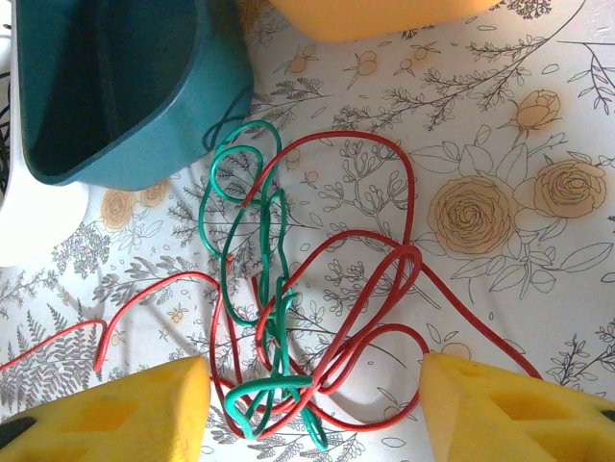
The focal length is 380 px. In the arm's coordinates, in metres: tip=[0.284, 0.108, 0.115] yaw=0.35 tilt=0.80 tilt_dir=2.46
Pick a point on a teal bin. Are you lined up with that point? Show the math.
Teal bin: at (135, 87)
Spot straight below the gripper: (411, 344)
Offset right in the picture ≈ -0.203 m
Offset up in the picture ≈ 0.199 m
Picture right, in the arm's axes = (cos(yaw), sin(yaw)) = (cos(0.35), sin(0.35)) = (0.939, 0.343)
Picture up, in the arm's axes = (-sin(yaw), cos(yaw)) = (-0.343, 0.939)
Move = offset right * picture right + offset up * picture up = -0.203 * (0.939, 0.343) + 0.199 * (-0.343, 0.939) = (-0.259, 0.117) m
Target = tip + move = (0.284, 0.108) + (-0.259, 0.117) = (0.025, 0.225) m
Length of the move = sqrt((-0.259)^2 + 0.117^2) = 0.284 m
Lined up (within 0.02 m)? 0.284 >= 0.02, so no
